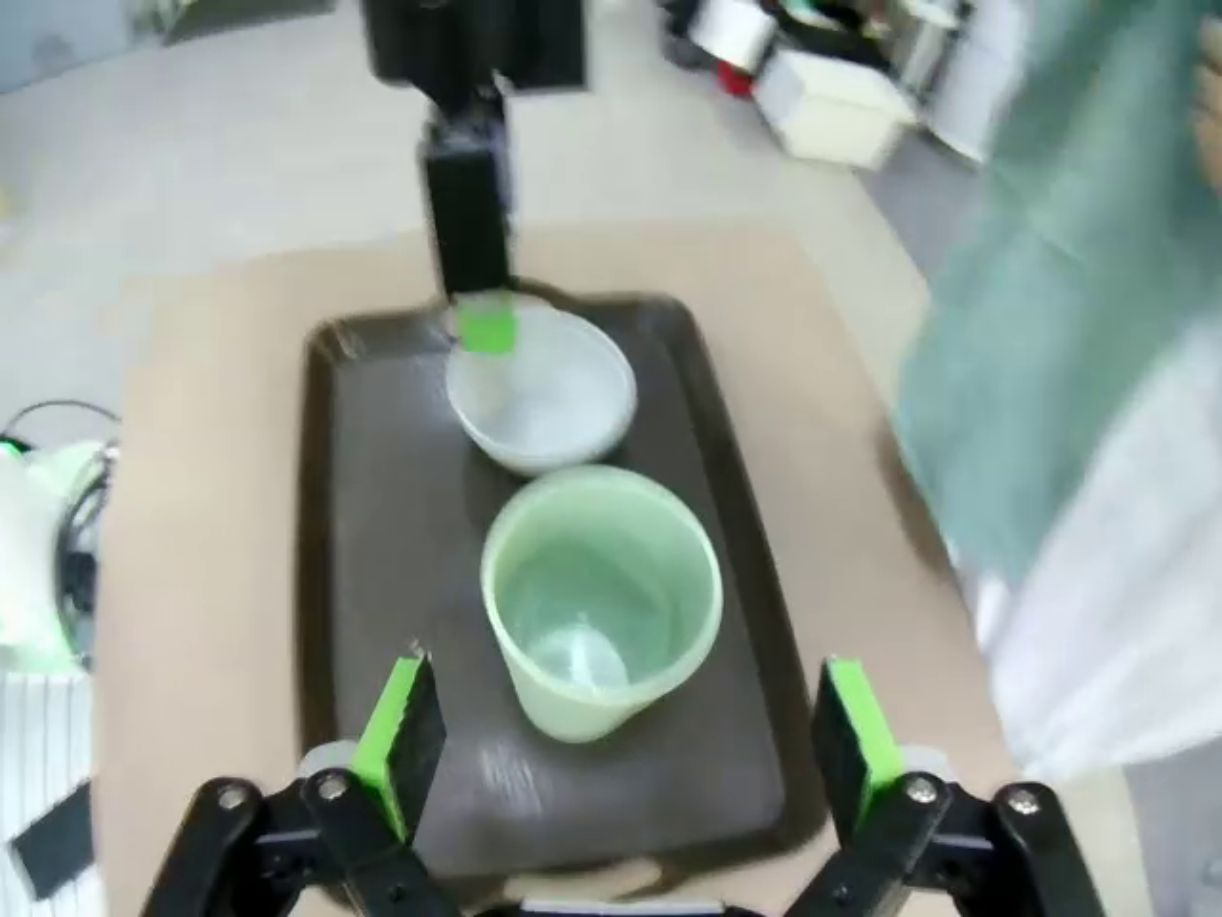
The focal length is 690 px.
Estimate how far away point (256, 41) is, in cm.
228.5
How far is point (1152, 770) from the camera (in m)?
1.201
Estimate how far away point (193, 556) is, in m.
0.394
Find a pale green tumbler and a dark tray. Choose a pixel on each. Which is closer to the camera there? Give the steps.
Pale green tumbler: at (613, 558), depth ≈ 32.2 cm
Dark tray: at (707, 784), depth ≈ 36.1 cm
Depths: 32.2 < 36.1
Answer: pale green tumbler
